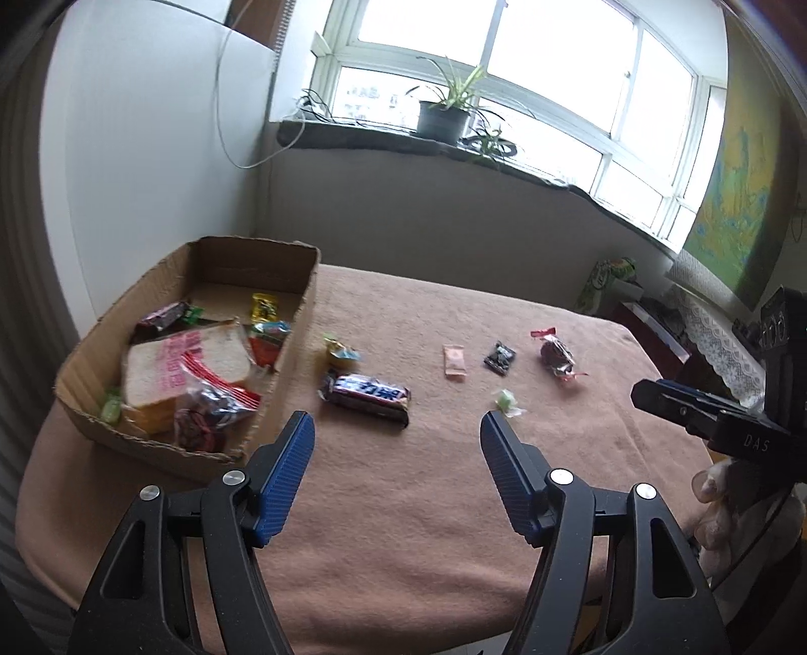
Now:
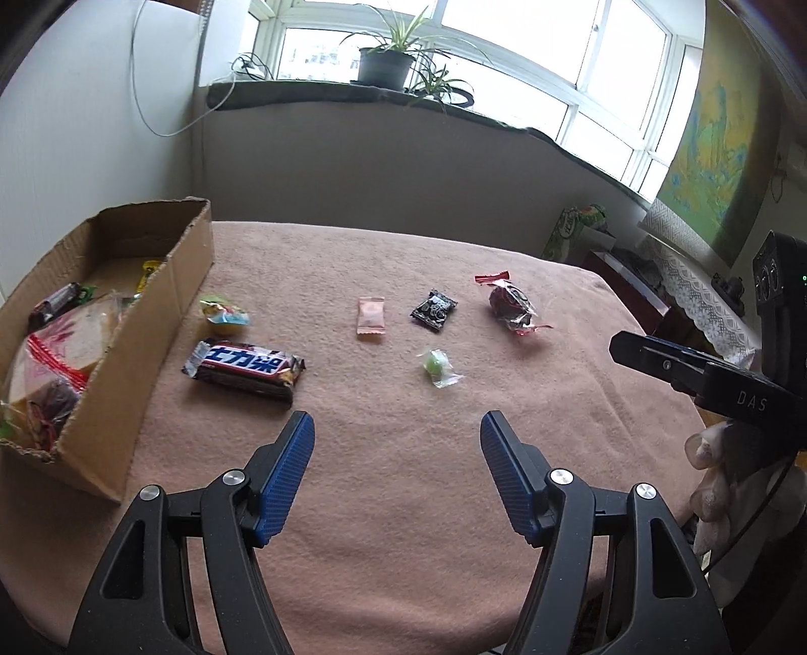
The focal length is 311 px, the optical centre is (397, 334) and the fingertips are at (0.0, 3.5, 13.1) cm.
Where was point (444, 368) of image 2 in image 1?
[511, 403]
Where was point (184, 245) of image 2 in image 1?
[312, 290]
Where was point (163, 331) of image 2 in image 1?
[292, 359]
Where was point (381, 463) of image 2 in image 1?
[472, 469]
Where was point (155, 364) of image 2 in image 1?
[285, 386]
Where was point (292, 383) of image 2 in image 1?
[407, 409]
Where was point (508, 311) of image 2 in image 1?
[555, 361]
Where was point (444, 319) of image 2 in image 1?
[508, 366]
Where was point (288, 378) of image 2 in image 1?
[406, 405]
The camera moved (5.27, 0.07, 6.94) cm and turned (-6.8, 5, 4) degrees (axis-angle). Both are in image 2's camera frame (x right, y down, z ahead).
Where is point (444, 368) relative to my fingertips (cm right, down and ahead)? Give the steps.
Match in image 1: (511, 403)
Lens distortion: too large to triangulate
Depth by eye ≈ 21.9 cm
Right of the camera = (x − centre x) × depth ÷ focal length = (444 − 397) × 21.9 ÷ 311 = 3.3 cm
Down from the camera = (y − centre y) × depth ÷ focal length = (368 − 334) × 21.9 ÷ 311 = 2.4 cm
Offset = (right, down, depth) − fingertips = (3.3, 2.4, 21.9) − (0.0, 3.5, 13.1) = (3.3, -1.1, 8.8) cm
If I closed now, would that point be between the fingertips? no
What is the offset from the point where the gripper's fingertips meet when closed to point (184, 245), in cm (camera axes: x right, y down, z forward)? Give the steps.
Match in image 1: (312, 290)
Lens distortion: too large to triangulate
Depth by eye ≈ 18.0 cm
Right of the camera ≈ -15.5 cm
Down from the camera ≈ -6.5 cm
Offset = (right, down, depth) − fingertips = (-15.5, -6.5, 18.0) − (0.0, 3.5, 13.1) = (-15.5, -10.0, 4.9) cm
If I closed now, would that point be between the fingertips? no
